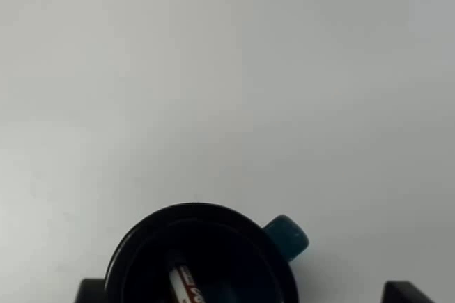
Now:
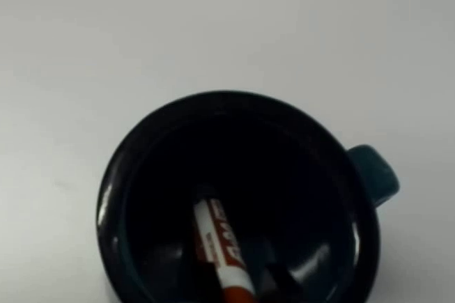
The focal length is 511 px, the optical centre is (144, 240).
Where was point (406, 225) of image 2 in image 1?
[326, 246]
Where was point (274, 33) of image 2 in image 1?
[204, 108]
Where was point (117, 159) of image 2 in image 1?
[112, 272]
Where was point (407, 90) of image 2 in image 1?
[314, 136]
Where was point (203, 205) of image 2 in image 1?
[175, 273]
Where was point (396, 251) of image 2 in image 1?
[325, 267]
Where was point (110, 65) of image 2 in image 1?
[81, 161]
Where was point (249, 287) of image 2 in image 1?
out of view
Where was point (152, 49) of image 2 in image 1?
[111, 142]
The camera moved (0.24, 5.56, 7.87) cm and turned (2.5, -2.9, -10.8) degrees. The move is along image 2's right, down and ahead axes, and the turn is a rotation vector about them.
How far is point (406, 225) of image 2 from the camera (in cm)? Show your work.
In image 1: (326, 246)
Lens distortion: small
With the camera's turn undone = (326, 246) rotated by (-2.5, 2.9, 10.8) degrees = (350, 306)
Parallax in y = 306 - 225 = 81 px
Pixels from centre = 306 - 240 = 66 px
Depth = (focal length * move down - pixels from centre * move ahead) / parallax = (511 * 5.56 - 66 * 7.87) / 81 = (2841.16 - 519.42) / 81 = 2321.74 / 81 = 28.7 cm
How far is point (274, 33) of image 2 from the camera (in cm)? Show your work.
In image 1: (204, 108)
Lens distortion: small
With the camera's turn undone = (204, 108) rotated by (-2.5, 2.9, 10.8) degrees = (251, 146)
Parallax in y = 146 - 33 = 113 px
Pixels from centre = 146 - 240 = -94 px
Depth = (focal length * move down - pixels from centre * move ahead) / parallax = (511 * 5.56 - (-94) * 7.87) / 113 = (2841.16 - (-739.78)) / 113 = 3580.94 / 113 = 31.7 cm
